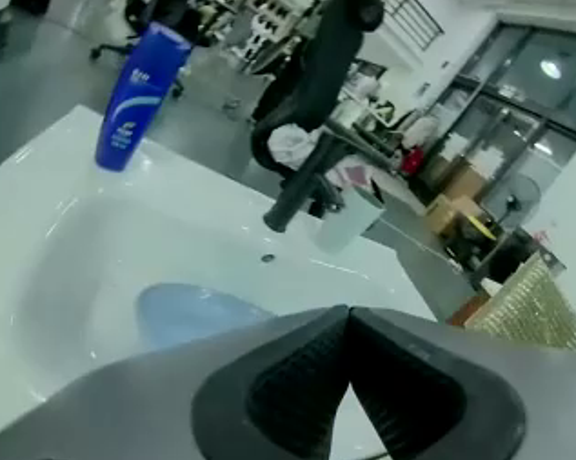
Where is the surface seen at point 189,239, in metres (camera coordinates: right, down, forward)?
(-0.132, 0.014, 0.376)

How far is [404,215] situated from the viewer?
3213 millimetres

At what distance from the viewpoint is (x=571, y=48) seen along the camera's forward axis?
243.3cm

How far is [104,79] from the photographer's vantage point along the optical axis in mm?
1368

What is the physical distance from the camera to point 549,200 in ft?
7.96

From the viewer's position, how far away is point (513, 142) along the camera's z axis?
3.26 meters

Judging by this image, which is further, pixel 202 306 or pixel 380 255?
pixel 380 255

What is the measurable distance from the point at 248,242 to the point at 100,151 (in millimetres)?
235

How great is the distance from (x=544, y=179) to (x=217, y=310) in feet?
14.39

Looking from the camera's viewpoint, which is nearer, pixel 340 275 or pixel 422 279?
pixel 340 275

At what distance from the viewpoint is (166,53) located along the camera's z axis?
250 millimetres

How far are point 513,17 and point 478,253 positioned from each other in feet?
16.22

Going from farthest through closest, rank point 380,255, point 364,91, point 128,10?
point 364,91 → point 128,10 → point 380,255

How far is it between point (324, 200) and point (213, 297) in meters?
0.19

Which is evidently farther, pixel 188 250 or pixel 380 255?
pixel 380 255

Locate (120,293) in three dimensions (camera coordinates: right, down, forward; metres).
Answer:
(-0.184, 0.074, 0.295)

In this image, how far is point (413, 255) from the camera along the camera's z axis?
2431 mm

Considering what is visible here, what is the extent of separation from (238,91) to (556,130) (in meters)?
4.49

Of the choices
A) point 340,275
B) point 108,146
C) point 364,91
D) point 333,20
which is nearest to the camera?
point 108,146

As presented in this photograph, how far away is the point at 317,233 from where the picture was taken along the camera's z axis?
20.03 inches

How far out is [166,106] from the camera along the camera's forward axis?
163.9 centimetres

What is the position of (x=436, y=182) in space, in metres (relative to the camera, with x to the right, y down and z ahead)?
(2.592, -0.772, 4.297)

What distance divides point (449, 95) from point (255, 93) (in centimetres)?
419.1
